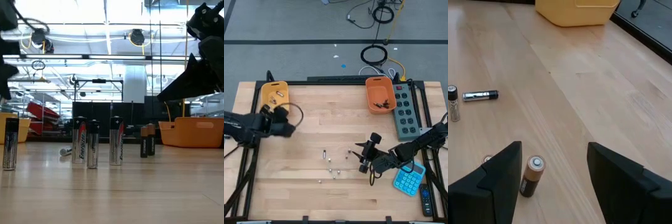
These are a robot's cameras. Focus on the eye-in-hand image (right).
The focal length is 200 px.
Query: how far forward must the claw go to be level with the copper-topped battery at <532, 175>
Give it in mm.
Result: 30
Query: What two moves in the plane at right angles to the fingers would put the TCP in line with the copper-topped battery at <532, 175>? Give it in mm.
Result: left by 14 / down by 41
